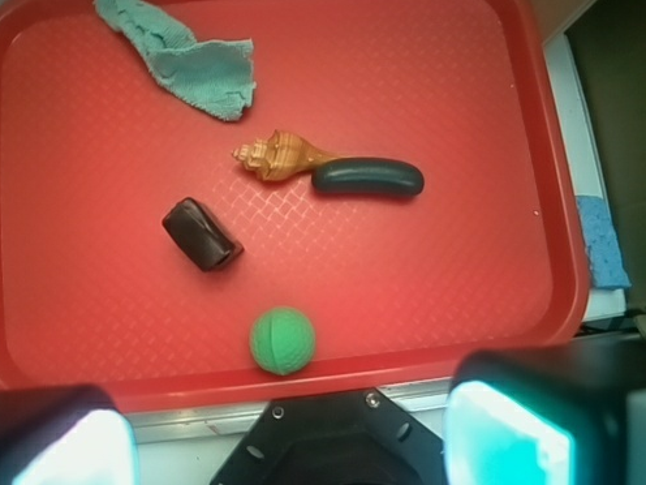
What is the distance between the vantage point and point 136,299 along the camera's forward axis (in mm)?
271

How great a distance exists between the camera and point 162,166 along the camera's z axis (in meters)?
0.286

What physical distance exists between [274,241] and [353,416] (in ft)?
0.401

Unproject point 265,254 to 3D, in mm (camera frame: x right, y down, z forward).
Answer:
(-38, 8, 285)

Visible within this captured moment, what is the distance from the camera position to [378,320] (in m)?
0.288

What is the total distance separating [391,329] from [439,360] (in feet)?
0.119

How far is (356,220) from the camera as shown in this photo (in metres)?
0.296

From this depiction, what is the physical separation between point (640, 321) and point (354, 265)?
8.59 inches

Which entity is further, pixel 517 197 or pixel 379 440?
pixel 517 197

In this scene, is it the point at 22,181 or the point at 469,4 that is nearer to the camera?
the point at 22,181

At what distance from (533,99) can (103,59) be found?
31.1 centimetres

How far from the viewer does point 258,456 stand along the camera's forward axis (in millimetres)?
250

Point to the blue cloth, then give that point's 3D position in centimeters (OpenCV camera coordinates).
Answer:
(180, 50), at (-8.7, -11.8, 25.8)

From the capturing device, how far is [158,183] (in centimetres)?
28.4

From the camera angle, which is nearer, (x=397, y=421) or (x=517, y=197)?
(x=397, y=421)

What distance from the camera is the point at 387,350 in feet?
0.939

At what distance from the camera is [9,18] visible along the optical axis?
28.4 cm

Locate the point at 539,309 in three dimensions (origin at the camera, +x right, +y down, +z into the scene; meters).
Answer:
(0.153, 0.047, 0.305)
